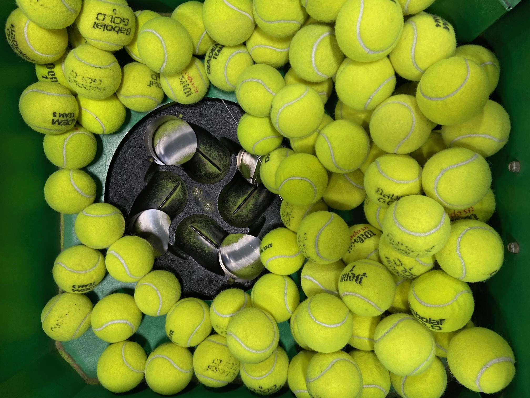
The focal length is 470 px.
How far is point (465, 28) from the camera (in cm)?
48.6
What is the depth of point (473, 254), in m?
0.432
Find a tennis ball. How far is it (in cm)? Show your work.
Location: (452, 91)
Edges: (419, 109), (485, 74)
Span in the image = sqrt((485 - 419)**2 + (109 - 74)**2) = 75 px
Real span ~ 6.7 cm
Distance = focal length * real span / span in the image = 470 * 6.7 / 75 = 42.0 cm
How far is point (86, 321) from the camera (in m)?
0.566
